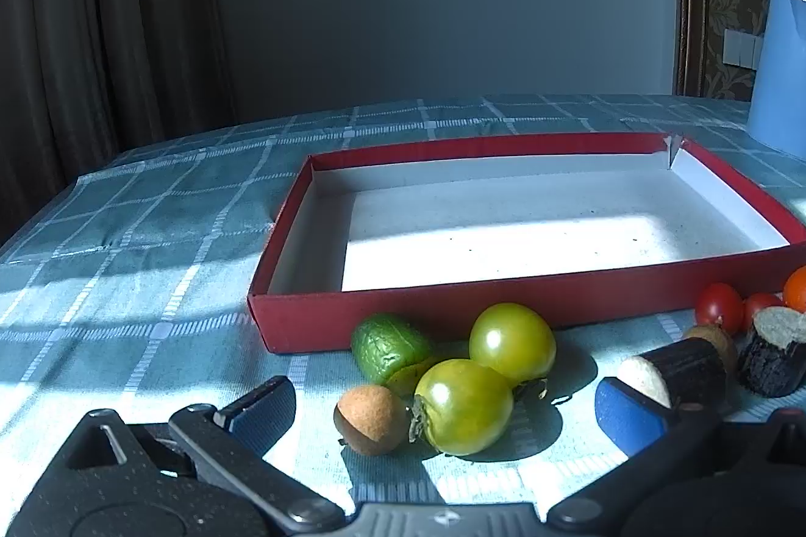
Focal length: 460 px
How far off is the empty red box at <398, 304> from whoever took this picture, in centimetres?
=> 18.5 cm
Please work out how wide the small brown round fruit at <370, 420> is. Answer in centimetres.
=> 2.7 cm
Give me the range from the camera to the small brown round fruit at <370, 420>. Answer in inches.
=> 5.8 in
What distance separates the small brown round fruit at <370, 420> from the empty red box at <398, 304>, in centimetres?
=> 5.4 cm
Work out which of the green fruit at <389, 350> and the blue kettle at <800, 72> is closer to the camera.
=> the green fruit
